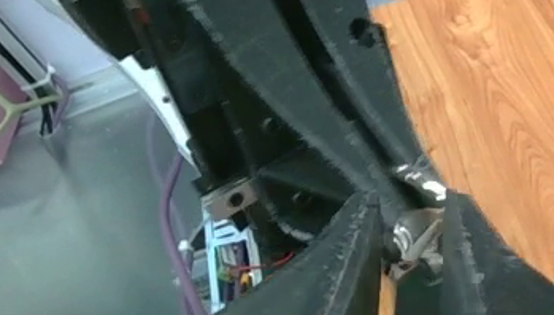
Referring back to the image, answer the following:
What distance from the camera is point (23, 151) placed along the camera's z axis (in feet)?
2.678

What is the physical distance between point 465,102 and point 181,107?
0.464 metres

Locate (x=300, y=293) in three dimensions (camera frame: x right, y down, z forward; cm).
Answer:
(0.4, 1.9, 9.9)

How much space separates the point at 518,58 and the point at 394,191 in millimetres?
507

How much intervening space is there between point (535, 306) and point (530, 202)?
1.614ft

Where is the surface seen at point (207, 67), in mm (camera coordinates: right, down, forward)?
(-19, -27, 207)

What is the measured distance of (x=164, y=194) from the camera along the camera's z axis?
27.52 inches

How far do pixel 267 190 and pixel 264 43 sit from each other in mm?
56

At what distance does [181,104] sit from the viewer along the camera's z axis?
21.4 centimetres

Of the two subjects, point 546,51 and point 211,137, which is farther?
point 546,51

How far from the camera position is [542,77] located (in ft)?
2.009

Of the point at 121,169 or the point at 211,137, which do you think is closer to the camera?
the point at 211,137

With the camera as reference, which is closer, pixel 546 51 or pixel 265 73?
pixel 265 73

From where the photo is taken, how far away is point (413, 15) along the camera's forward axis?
2.383 feet

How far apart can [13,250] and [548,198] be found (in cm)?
51.5

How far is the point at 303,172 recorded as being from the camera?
21.7 centimetres

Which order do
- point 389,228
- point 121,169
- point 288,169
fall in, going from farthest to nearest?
point 121,169, point 288,169, point 389,228

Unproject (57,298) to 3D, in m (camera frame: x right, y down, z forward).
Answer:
(-0.192, 0.126, 0.669)

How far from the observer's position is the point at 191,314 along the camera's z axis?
87mm

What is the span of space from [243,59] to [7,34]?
0.665 metres

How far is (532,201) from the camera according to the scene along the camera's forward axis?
0.542m

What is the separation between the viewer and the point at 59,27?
79.9 cm

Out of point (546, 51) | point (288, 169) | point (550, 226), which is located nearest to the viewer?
point (288, 169)
